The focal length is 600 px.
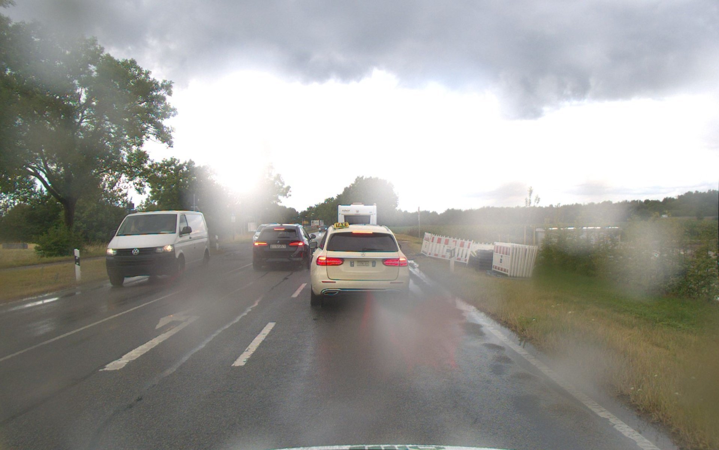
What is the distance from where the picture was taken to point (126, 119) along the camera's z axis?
1447 inches

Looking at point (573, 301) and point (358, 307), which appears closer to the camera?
point (358, 307)

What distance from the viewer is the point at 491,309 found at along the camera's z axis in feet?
34.6

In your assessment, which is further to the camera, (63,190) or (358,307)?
(63,190)

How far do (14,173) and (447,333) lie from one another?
92.2ft

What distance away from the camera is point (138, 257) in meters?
16.3

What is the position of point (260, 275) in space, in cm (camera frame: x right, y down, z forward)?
(-316, 155, 1820)

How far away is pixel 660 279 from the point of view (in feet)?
47.7

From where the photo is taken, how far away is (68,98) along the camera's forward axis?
114 feet

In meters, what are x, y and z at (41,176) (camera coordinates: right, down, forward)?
(-18.75, -2.50, 35.06)

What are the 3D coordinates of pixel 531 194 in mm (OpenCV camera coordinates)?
(9458, -1470, 34326)

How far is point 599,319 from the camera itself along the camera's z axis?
34.3ft

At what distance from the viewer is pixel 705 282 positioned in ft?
42.3

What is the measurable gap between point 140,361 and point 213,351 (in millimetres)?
856

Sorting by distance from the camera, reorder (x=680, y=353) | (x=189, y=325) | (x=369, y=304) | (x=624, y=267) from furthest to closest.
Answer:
(x=624, y=267) → (x=369, y=304) → (x=189, y=325) → (x=680, y=353)

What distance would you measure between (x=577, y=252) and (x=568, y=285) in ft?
8.12

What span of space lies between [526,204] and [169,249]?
74.8ft

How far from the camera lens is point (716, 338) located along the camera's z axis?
9947 mm

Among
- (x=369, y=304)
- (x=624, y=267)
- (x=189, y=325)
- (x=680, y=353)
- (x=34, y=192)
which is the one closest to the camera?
(x=680, y=353)

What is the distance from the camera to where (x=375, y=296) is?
10398 millimetres

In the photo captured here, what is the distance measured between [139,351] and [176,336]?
3.19ft

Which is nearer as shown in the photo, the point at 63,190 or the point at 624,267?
the point at 624,267

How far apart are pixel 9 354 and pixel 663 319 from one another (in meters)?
10.9
